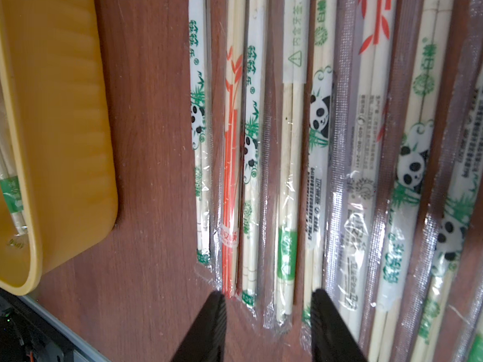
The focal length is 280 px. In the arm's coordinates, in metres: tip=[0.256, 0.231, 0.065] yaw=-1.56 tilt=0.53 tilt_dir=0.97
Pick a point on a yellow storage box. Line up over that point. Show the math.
Yellow storage box: pixel (60, 88)
Where the gripper would land: (320, 244)
Offset right in the picture: about -0.154 m
Offset up in the picture: about 0.073 m
Picture right, in the arm's axes = (cos(yaw), sin(yaw)) = (cos(-1.56), sin(-1.56)) = (0.011, -1.000)
Picture up, in the arm's axes = (-sin(yaw), cos(yaw)) = (1.000, 0.011)
Move = offset right * picture right + offset up * picture up = -0.154 * (0.011, -1.000) + 0.073 * (1.000, 0.011) = (0.071, 0.155) m
Target = tip + move = (0.256, 0.231) + (0.071, 0.155) = (0.327, 0.386) m
Distance to move = sqrt(0.071^2 + 0.155^2) = 0.170 m
Lined up already (within 0.02 m)? 0.170 >= 0.02, so no
